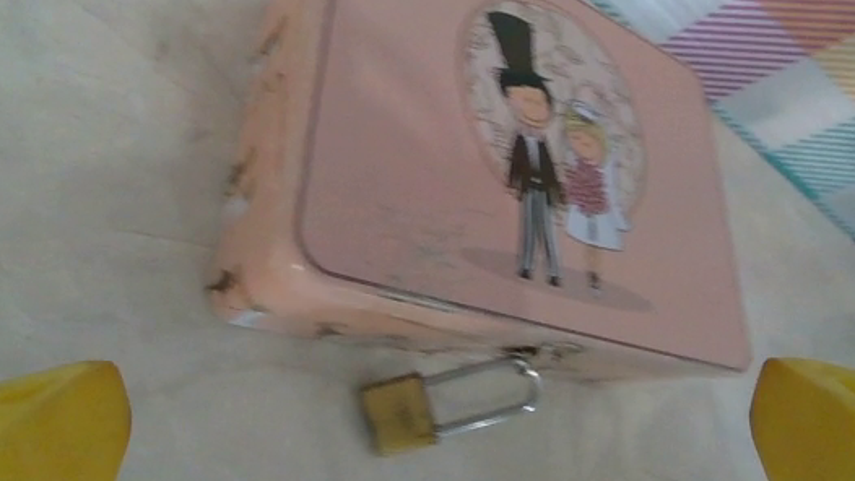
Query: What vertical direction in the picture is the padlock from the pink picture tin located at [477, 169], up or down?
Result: Down
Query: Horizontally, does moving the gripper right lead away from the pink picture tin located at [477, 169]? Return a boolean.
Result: False
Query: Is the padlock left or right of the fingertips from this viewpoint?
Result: Left
